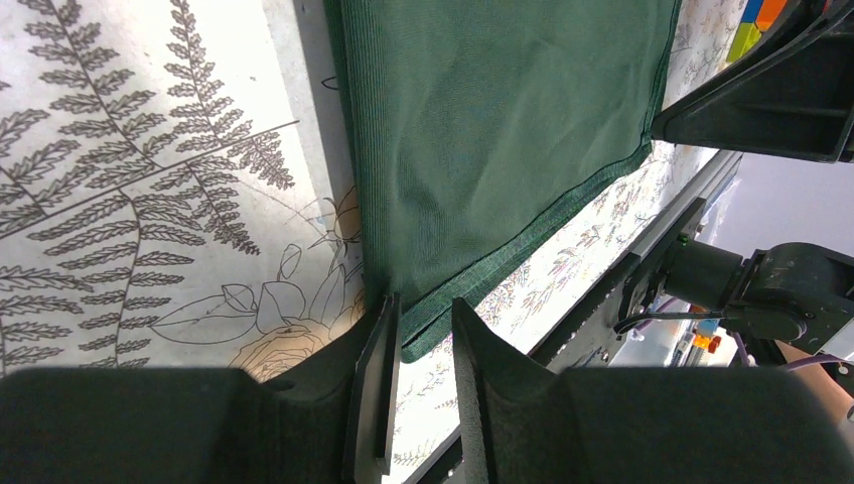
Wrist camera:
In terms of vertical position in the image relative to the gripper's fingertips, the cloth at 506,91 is further up.
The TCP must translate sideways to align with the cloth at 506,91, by 0.031 m right.
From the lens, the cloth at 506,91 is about 0.161 m away.
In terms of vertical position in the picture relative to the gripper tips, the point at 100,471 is further down.
